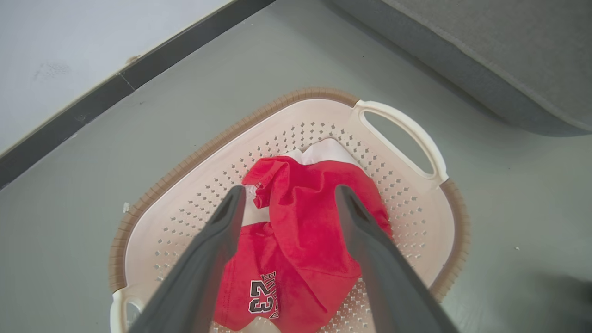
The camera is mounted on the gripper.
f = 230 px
### Point to a laundry basket, then give the depth in inches. Not visible? Then just say not visible.
(411, 208), 9.0 in

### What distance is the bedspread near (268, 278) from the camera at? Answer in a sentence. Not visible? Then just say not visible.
not visible

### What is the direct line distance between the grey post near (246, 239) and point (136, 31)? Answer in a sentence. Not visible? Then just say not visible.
not visible

